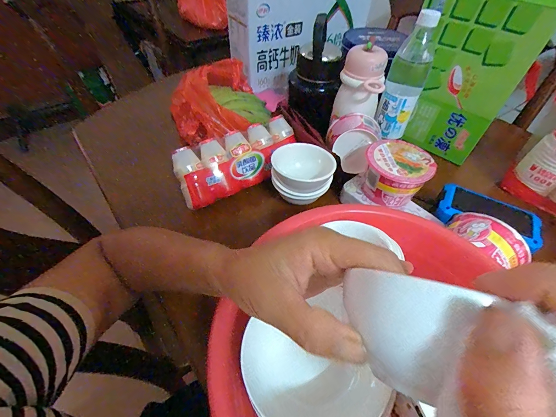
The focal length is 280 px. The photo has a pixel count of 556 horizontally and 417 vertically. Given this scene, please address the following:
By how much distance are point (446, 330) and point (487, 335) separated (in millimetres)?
14

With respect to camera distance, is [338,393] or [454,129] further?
[454,129]

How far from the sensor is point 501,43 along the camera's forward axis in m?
0.428

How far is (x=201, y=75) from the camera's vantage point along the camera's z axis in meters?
0.503

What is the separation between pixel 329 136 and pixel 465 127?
0.263 m

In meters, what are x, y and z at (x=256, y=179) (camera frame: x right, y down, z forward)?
(-0.036, -0.048, 0.466)

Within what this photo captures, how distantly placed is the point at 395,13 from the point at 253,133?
774 millimetres

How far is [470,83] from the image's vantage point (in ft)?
1.591

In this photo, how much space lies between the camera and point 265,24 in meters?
0.608

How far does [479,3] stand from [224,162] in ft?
1.500

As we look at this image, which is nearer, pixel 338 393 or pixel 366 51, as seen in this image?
pixel 338 393

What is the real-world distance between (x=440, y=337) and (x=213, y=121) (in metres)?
0.469

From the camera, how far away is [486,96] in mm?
481

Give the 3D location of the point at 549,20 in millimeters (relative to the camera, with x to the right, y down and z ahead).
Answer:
(380, -263, 389)

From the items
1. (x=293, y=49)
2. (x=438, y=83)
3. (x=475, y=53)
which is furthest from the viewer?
(x=293, y=49)

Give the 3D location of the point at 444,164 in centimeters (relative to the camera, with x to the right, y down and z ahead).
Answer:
(34.8, -9.2, 58.3)

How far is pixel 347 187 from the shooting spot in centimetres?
46.4

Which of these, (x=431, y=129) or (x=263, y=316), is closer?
(x=263, y=316)

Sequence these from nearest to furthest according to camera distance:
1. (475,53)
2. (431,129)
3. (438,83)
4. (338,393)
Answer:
(338,393), (475,53), (438,83), (431,129)

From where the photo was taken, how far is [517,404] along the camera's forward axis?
0.084 meters

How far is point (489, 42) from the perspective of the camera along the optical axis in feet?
1.429

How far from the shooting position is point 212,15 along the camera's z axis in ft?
3.993

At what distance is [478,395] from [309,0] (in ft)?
2.489
